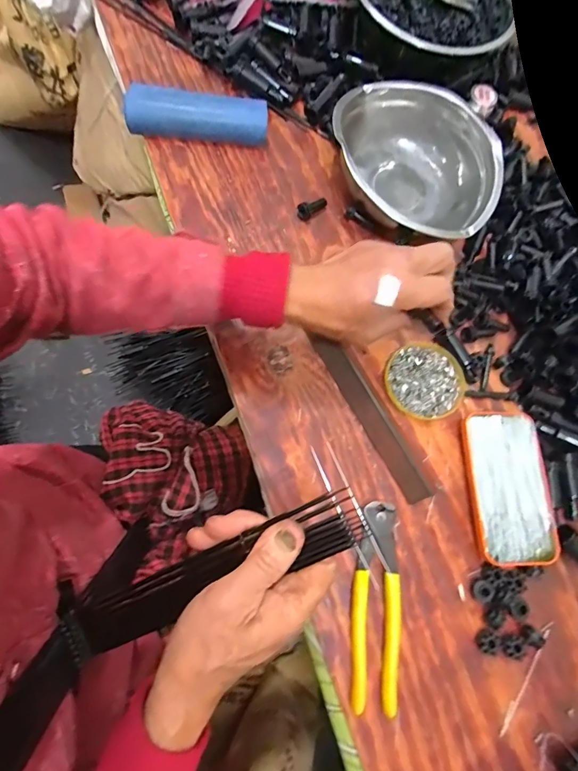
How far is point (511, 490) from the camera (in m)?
0.386
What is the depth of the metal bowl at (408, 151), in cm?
48.2
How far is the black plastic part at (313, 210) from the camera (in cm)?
47.5
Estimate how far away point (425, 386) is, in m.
0.426
